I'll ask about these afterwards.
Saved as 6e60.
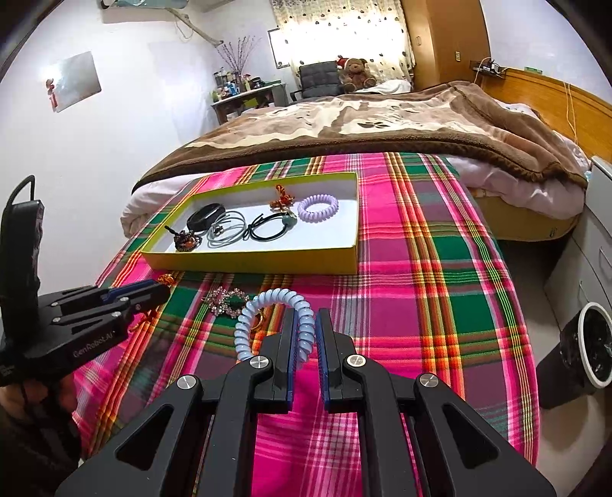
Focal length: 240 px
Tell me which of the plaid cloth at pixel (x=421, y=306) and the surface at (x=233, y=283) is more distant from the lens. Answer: surface at (x=233, y=283)
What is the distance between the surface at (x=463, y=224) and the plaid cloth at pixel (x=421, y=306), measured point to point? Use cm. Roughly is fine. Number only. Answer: 13
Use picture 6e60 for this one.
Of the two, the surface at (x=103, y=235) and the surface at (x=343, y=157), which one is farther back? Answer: surface at (x=103, y=235)
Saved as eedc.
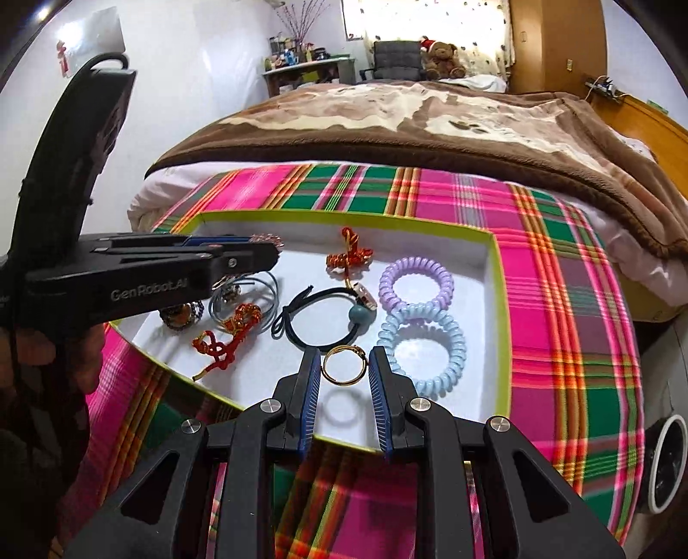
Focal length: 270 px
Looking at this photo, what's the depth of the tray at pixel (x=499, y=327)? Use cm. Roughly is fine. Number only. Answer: 13
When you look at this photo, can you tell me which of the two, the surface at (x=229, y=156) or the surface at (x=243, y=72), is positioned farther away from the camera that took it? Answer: surface at (x=243, y=72)
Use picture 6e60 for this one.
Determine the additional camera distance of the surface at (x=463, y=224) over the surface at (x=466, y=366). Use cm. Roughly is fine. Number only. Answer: 10
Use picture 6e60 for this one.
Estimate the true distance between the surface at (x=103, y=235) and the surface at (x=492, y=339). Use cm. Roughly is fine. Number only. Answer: 173
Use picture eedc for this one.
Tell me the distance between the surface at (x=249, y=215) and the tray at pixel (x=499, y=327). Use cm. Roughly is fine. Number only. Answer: 22
